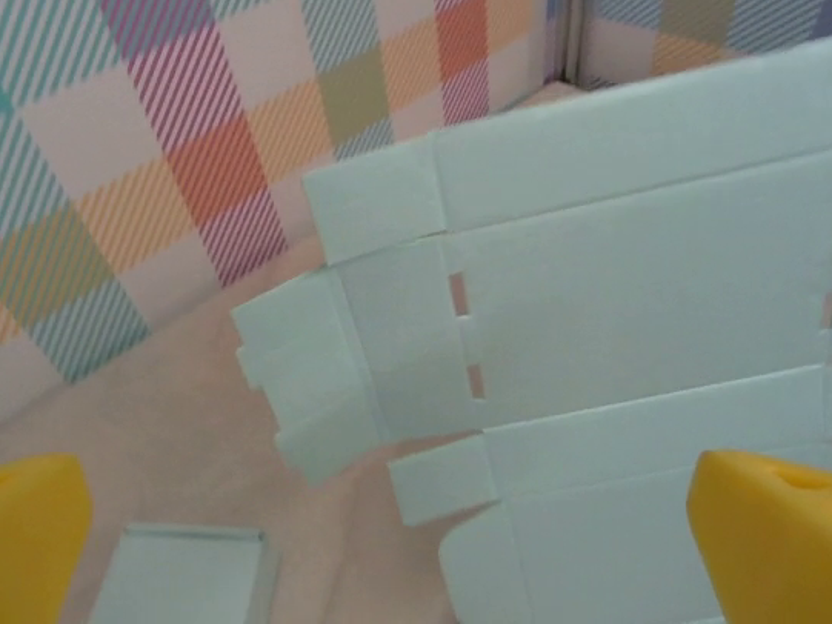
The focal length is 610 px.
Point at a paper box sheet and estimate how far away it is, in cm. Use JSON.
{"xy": [637, 286], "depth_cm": 22.3}
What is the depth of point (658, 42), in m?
0.799
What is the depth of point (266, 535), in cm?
41.1
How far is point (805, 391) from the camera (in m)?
0.249
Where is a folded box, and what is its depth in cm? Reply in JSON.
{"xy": [183, 580], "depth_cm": 38.9}
